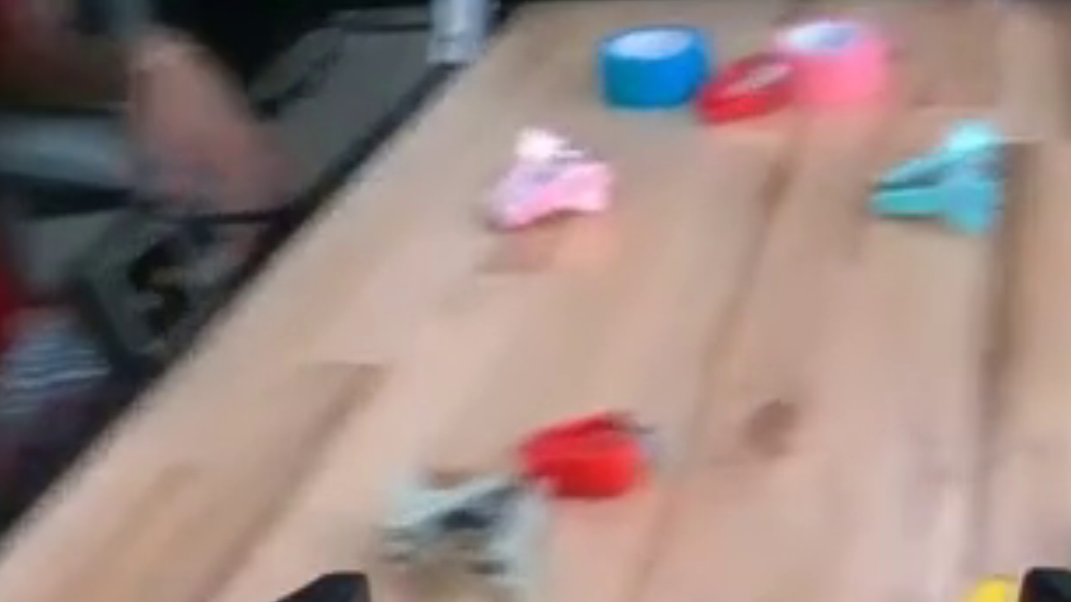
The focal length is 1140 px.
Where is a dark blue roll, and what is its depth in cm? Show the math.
Position in the image: (659, 54)
Edge pixels: (600, 66), (708, 66)
Span in the image = 708 - 600 = 108 px
Physical span ≈ 5.7 cm
Distance from the camera = focal length × physical span / span in the image = 1140 × 5.7 / 108 = 60.2 cm
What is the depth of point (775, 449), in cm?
37.6
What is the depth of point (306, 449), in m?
0.412
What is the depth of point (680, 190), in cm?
52.5
